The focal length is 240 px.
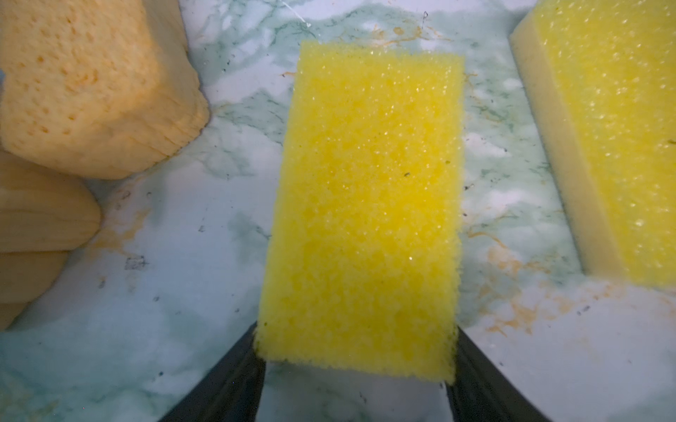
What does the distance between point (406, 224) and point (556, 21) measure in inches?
4.16

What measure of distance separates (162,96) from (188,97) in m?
0.013

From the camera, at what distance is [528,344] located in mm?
98

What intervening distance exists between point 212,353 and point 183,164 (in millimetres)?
80

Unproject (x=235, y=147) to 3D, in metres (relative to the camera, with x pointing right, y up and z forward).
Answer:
(-0.057, 0.022, 0.114)

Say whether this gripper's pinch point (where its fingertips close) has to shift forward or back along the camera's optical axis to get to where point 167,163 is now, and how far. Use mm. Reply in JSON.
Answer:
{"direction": "forward", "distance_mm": 19}

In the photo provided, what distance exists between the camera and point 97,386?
0.316 ft

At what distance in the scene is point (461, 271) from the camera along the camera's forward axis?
4.06 inches

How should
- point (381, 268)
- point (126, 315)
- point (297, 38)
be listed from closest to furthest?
point (381, 268), point (126, 315), point (297, 38)

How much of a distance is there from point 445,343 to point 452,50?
12.5 centimetres

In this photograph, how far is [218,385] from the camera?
0.209ft

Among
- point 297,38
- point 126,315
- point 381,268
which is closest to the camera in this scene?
point 381,268

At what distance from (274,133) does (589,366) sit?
164 mm

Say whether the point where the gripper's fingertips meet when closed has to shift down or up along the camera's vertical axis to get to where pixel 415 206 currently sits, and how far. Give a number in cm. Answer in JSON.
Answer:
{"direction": "up", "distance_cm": 4.7}

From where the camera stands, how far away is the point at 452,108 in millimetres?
92

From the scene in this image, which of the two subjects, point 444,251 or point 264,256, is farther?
point 264,256

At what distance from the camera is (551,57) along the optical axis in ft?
0.334

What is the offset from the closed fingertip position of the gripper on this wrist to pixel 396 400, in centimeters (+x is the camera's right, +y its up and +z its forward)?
(1.8, -2.5, 0.1)

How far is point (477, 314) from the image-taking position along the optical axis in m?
0.100

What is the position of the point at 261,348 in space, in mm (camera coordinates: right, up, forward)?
(-29, -45, 75)

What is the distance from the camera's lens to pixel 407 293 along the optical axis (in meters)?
0.078

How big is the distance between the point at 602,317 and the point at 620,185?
0.053 metres

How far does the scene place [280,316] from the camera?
7.5cm

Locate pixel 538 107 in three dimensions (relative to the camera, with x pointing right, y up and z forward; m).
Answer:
(0.087, 0.039, 0.112)

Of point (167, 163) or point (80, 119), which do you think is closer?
point (80, 119)

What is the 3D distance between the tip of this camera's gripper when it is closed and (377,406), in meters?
0.029
